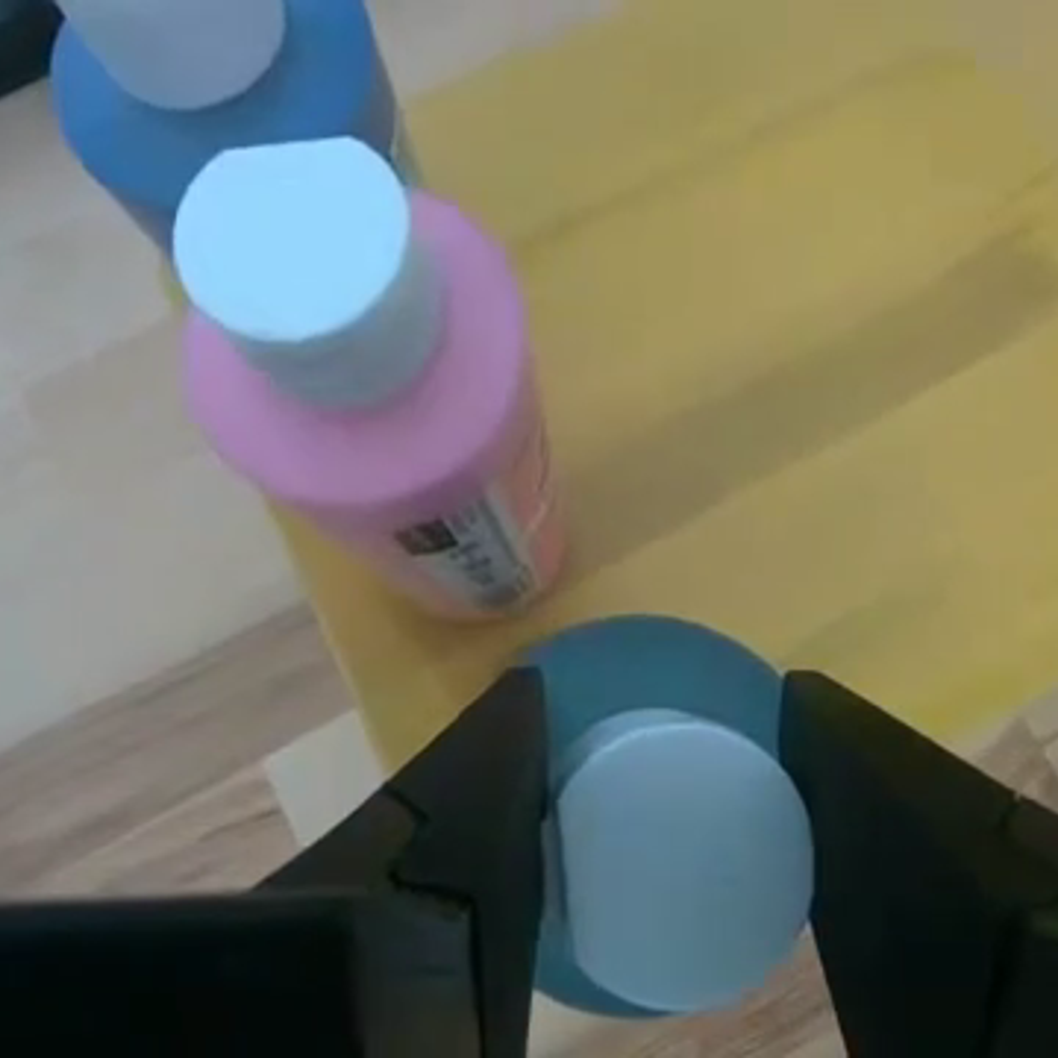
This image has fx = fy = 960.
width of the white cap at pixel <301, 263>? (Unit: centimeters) 2.4 centimeters
